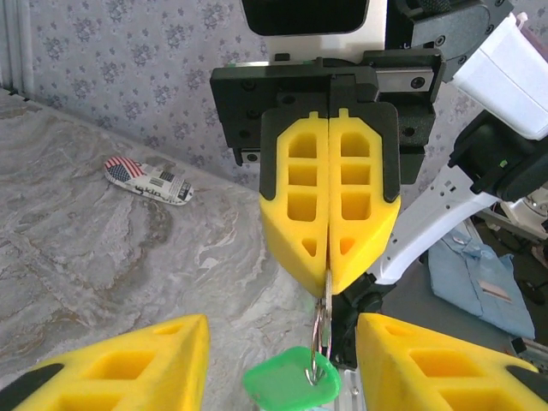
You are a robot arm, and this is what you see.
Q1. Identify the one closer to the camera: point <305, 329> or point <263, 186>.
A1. Pretty sure it's point <263, 186>.

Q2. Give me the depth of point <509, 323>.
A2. Looks like 30.5 in.

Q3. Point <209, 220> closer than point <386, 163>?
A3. nope

